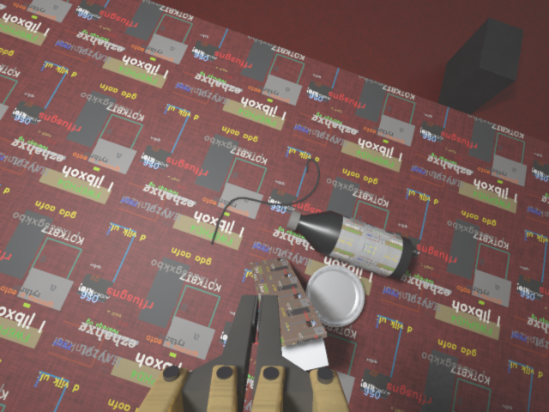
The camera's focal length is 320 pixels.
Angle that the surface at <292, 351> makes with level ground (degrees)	0
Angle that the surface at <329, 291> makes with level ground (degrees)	0
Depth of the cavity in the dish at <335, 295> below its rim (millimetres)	11
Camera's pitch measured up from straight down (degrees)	15
